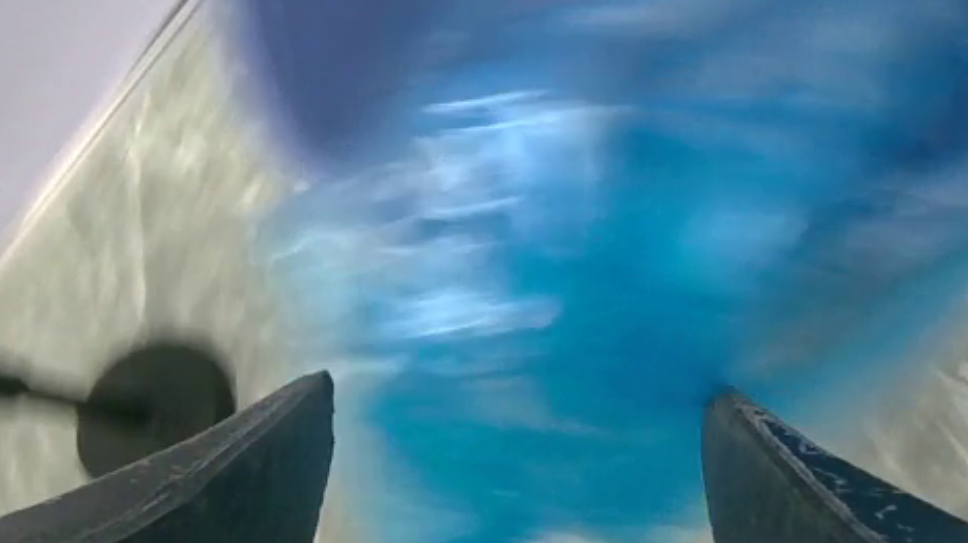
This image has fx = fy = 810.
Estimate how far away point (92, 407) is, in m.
0.458
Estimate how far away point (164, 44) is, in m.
0.616
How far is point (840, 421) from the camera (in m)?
0.406
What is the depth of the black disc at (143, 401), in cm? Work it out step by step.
Real size ≈ 10.1 cm
Edges: (80, 429), (224, 367)
Size in the image = sqrt((224 - 80)^2 + (429 - 367)^2) = 157 px
Distance from the camera = focal length * real size / size in the image = 810 * 10.1 / 157 = 52.1 cm
